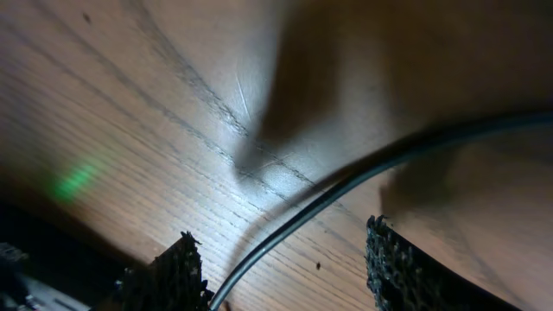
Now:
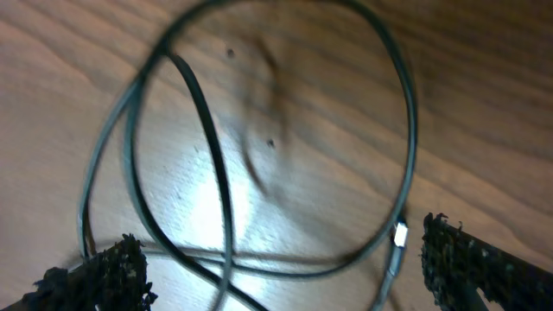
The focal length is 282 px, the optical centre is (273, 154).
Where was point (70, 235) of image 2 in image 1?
out of view
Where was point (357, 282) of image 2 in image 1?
out of view
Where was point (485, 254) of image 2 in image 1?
on the gripper
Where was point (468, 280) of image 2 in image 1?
on the gripper
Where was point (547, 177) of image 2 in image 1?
out of view
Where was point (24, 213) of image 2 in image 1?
out of view
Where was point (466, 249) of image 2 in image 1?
on the gripper
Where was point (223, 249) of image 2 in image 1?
out of view
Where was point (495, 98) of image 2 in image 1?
out of view
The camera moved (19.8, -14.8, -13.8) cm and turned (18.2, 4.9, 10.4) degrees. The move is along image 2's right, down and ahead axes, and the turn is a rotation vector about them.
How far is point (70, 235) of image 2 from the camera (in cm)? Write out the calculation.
Same point in image 1: out of view, so can't triangulate
Estimated depth ≈ 19.4 cm
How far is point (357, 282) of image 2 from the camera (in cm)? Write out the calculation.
Same point in image 1: out of view, so can't triangulate
Estimated depth ≈ 17.8 cm
